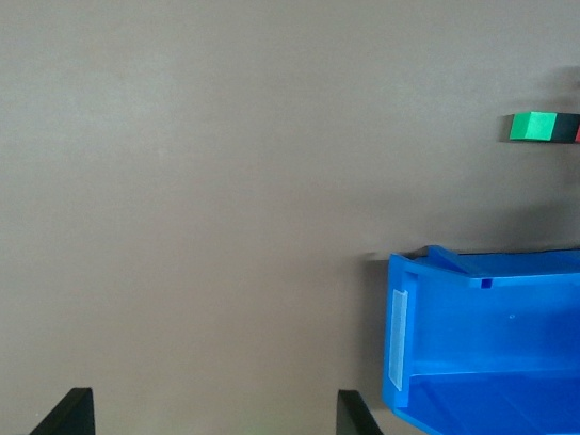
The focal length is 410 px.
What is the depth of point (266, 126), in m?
0.587
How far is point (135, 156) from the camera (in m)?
0.602
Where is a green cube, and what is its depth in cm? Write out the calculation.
Pixel: (531, 125)
Edge pixels: (533, 112), (533, 140)
Size in pixels = 140 − 112 = 28 px
Real size ≈ 3.6 cm
Distance = focal length × real size ÷ size in pixels = 410 × 3.6 ÷ 28 = 52.7 cm
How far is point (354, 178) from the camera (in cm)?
60.3
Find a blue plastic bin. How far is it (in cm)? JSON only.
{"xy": [481, 367], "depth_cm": 67.8}
